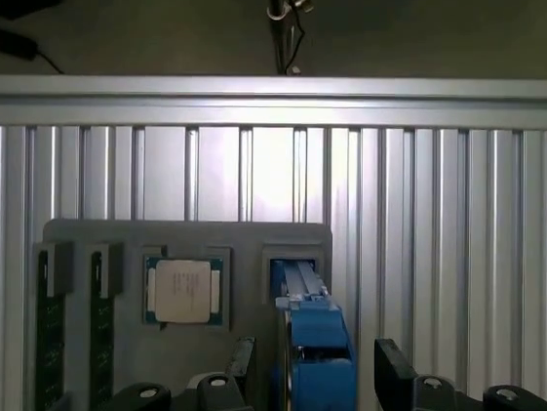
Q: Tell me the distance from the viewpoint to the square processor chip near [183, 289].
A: 10.1 inches
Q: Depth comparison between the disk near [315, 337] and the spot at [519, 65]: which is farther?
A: the spot at [519, 65]
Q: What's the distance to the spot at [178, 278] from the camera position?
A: 10.1 inches
